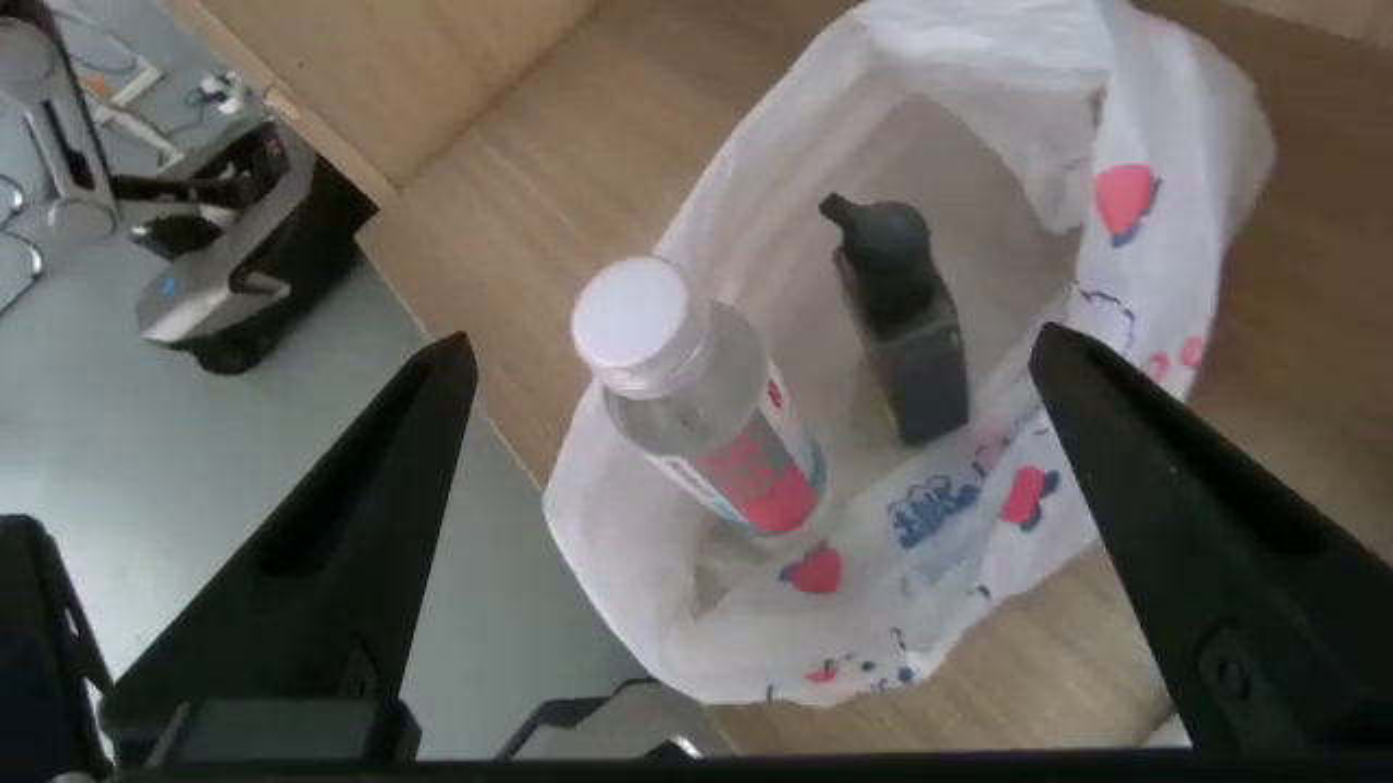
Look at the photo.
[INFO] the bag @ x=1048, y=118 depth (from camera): 32.1 cm
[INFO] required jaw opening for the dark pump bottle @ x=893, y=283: 3.5 cm
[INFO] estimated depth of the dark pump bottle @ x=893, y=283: 26.1 cm
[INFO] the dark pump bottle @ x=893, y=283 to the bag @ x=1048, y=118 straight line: 13.5 cm
